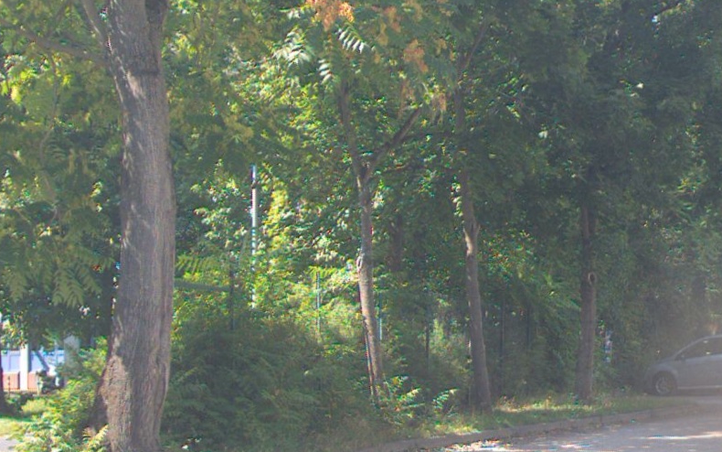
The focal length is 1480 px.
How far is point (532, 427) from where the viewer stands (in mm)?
21415

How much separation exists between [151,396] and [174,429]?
199 cm

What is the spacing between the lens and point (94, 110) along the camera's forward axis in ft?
46.8

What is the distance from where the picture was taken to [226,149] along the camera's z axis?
601 inches

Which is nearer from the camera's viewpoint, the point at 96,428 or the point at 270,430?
the point at 96,428

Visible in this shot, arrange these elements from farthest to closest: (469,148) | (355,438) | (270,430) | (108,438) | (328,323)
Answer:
(469,148)
(328,323)
(355,438)
(270,430)
(108,438)

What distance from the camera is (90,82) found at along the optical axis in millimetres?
14200

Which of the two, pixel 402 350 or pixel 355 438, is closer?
pixel 355 438

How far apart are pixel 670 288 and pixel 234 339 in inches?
968

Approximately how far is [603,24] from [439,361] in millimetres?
5993

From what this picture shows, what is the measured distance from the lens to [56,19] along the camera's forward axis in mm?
15467

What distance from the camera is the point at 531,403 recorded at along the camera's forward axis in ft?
87.9

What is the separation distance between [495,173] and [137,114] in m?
10.2

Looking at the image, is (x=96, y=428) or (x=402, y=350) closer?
(x=96, y=428)

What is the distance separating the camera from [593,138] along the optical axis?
23359 mm

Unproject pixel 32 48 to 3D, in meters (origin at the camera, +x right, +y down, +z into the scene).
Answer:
(-3.05, -1.57, 14.56)

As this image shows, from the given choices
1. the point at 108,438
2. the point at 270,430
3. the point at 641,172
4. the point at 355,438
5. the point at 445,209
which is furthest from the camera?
the point at 445,209

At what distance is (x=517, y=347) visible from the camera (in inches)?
1256

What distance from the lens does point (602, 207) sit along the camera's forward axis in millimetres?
25063

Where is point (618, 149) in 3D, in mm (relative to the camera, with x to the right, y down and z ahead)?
(4316, -1247, 24656)

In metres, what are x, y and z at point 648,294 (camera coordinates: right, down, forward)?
(8.43, 1.88, 42.82)

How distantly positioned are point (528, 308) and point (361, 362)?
51.5 ft

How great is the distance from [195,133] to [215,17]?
1.29 meters
